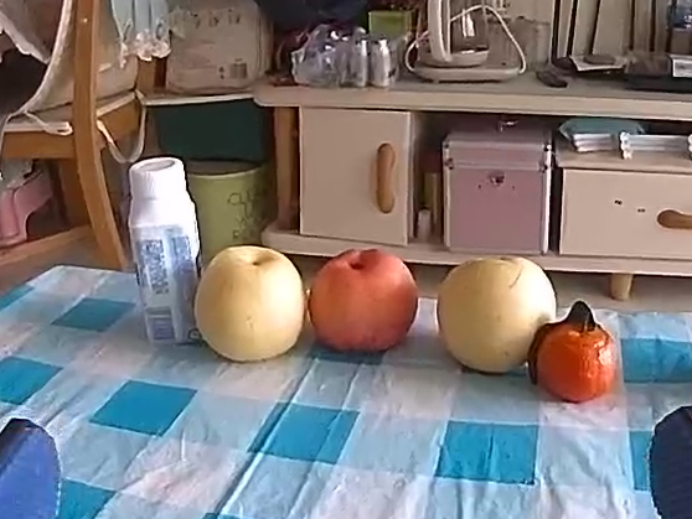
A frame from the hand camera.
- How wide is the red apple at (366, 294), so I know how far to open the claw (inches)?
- 2.9 inches
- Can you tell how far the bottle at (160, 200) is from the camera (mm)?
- 519 millimetres
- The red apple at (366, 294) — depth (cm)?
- 51.0 centimetres
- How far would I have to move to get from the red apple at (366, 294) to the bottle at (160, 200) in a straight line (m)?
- 0.157 metres
